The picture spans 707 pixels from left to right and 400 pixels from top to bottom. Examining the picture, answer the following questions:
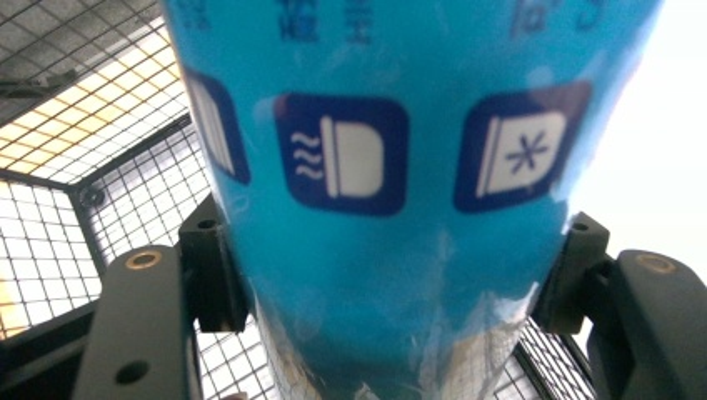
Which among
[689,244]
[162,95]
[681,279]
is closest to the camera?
[681,279]

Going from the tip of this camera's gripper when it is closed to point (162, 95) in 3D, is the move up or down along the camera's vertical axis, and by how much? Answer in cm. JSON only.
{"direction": "up", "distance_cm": 7.2}

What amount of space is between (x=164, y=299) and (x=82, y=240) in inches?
9.34

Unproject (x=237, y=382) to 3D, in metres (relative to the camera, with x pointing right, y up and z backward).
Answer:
(-0.069, -0.109, -0.215)

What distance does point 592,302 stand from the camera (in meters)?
0.078

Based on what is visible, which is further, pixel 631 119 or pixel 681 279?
pixel 631 119

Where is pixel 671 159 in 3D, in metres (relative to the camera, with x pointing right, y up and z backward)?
(0.185, 0.024, -0.209)

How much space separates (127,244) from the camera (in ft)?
0.804

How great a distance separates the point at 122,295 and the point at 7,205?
24.4cm

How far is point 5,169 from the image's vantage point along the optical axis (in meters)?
0.220

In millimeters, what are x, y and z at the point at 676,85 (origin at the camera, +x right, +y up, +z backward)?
(194, 69, -216)

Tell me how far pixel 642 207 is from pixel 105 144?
1.110 ft

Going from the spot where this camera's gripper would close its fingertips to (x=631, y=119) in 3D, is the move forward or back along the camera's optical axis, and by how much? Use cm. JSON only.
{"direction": "forward", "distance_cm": 10.3}

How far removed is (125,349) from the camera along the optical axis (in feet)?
0.177

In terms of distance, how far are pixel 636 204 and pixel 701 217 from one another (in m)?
0.035

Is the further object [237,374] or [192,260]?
[237,374]

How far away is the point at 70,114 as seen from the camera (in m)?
0.217

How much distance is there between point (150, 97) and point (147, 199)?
6.9cm

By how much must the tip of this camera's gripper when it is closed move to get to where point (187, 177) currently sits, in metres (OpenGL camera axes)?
(-0.125, 0.018, -0.138)

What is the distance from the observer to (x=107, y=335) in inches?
2.20

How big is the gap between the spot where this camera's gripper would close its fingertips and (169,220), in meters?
0.191

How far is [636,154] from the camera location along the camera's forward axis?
0.211 meters

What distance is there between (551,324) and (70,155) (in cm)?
28.7

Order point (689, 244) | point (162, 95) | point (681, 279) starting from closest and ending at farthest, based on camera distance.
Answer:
point (681, 279)
point (689, 244)
point (162, 95)

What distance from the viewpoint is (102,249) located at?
24.6cm

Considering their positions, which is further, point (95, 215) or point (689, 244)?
point (95, 215)

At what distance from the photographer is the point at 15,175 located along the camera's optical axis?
224 millimetres
